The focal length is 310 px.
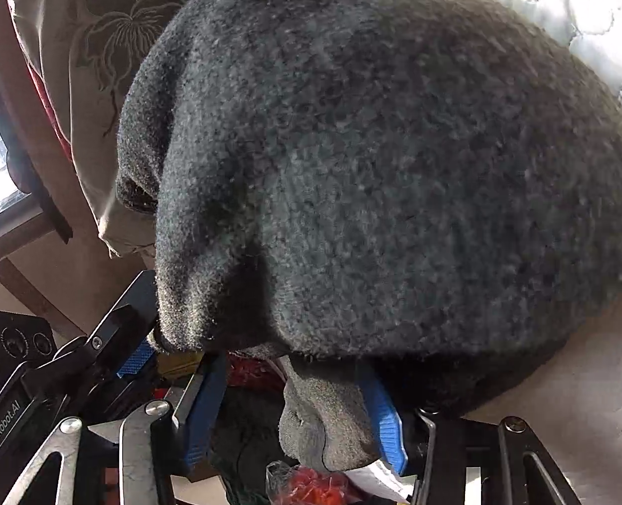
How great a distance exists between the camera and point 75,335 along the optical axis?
3.208 feet

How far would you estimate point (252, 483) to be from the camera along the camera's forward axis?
0.677 metres

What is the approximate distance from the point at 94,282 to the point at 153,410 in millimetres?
1074

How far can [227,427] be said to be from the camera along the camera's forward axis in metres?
0.790

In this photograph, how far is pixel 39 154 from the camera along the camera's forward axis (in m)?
0.492

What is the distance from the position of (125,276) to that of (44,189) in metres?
0.456

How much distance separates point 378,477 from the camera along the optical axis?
32.5cm

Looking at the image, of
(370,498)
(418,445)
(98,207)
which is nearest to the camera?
(418,445)

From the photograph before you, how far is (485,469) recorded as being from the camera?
0.182ft

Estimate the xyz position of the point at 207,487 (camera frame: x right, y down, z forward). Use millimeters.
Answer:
(-1324, 3108, 3001)

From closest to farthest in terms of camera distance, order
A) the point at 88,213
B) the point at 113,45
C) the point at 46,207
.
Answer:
the point at 113,45, the point at 46,207, the point at 88,213

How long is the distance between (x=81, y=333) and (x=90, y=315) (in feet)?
0.464

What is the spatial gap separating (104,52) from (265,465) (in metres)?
0.913

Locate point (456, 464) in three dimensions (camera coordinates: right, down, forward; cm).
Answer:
(3.6, 4.9, 5.3)

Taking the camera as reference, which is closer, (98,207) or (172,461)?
(172,461)

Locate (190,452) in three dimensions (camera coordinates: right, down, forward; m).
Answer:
(-0.029, 0.049, 0.059)

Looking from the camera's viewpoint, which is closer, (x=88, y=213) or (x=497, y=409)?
(x=497, y=409)

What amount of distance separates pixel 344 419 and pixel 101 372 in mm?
128

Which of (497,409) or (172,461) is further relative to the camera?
(497,409)

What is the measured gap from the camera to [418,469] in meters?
0.060

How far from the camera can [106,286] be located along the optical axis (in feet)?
2.989

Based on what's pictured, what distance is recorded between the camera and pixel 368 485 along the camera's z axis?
44.4 cm

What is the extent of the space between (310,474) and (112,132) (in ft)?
2.524
